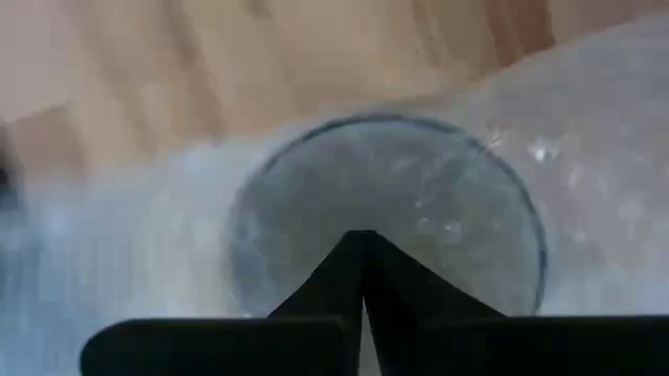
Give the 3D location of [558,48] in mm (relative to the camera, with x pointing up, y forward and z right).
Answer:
(71, 170, 114)

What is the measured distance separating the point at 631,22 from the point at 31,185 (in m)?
0.346

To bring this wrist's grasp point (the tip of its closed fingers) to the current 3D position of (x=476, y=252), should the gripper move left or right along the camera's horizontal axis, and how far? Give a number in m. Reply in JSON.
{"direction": "right", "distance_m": 0.069}

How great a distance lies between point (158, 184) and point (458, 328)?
199 mm

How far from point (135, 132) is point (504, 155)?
0.209 metres

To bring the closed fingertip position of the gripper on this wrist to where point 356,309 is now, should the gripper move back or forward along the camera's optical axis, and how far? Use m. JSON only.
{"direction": "back", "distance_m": 0.046}

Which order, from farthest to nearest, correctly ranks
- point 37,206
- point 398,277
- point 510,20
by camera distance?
1. point 37,206
2. point 510,20
3. point 398,277

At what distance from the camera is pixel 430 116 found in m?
0.181

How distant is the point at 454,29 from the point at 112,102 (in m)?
0.193

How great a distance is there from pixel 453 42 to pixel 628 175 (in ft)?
0.388

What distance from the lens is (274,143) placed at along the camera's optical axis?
191mm

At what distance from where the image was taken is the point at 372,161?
18.7cm

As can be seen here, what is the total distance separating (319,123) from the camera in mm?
187

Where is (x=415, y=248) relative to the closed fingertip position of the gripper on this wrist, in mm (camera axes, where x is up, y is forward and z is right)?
(-14, 81, 36)

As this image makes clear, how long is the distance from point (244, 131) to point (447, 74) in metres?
0.114

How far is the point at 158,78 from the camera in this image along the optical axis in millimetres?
189

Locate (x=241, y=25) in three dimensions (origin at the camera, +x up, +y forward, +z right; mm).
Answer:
(88, 180, -49)

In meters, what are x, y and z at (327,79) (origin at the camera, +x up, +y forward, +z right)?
(0.059, 0.182, -0.003)

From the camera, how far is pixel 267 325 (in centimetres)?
3.4

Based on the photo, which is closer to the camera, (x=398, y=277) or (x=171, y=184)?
(x=398, y=277)

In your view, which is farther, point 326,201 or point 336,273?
point 326,201

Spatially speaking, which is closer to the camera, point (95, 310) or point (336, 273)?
point (336, 273)

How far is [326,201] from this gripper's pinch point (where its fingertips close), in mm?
86

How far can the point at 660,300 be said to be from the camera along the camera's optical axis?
0.192 m

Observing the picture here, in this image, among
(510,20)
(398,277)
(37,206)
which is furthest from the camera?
(37,206)

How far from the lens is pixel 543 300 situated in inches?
7.74

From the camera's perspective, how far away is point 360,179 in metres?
0.189
